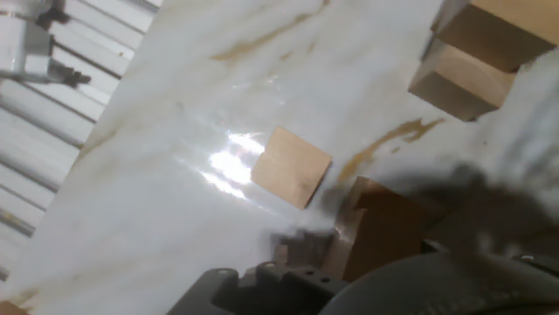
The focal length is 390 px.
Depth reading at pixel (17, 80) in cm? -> about 35.2 centimetres
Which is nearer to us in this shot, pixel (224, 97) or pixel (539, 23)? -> pixel (539, 23)
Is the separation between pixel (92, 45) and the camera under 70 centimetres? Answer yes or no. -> yes
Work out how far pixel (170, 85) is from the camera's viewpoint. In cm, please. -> about 35.6 centimetres
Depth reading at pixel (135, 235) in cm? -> about 34.9 centimetres
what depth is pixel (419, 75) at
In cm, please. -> about 33.3 centimetres
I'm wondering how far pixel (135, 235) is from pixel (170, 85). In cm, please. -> about 13.7 centimetres
